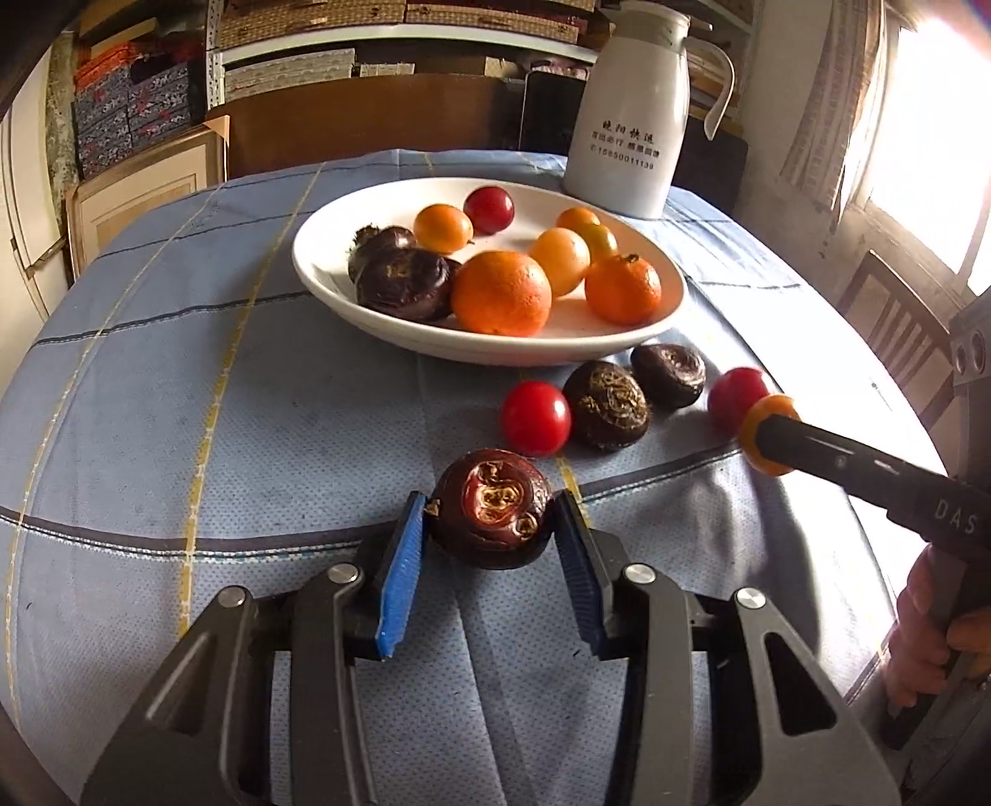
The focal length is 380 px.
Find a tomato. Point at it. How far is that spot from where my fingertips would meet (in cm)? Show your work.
Where the fingertips would meet: pixel (489, 507), depth ≈ 13.1 cm
Tomato: pixel (534, 418), depth ≈ 14.5 cm
Ahead = object depth - fingertip depth = 14.5 - 13.1 = 1.4 cm
Right of the fingertips ≈ 1.7 cm
Down from the fingertips ≈ -3.1 cm
Total distance = sqrt(ahead^2 + right^2 + down^2) = sqrt(1.4^2 + 1.7^2 + (-3.1)^2) = 3.8 cm
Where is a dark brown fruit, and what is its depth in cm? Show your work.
Position in the image: (487, 508)
Edges: (438, 482), (549, 537)
Span in pixels = sqrt((549 - 438)^2 + (537 - 482)^2) = 124 px
Real span ≈ 3.8 cm
Distance = focal length * real span / span in pixels = 380 * 3.8 / 124 = 11.6 cm
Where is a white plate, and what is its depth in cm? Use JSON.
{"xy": [311, 244], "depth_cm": 20.1}
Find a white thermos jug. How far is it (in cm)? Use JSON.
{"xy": [627, 138], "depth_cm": 33.5}
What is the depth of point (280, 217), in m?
0.31
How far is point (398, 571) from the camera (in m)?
0.08
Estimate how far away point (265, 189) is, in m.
0.37
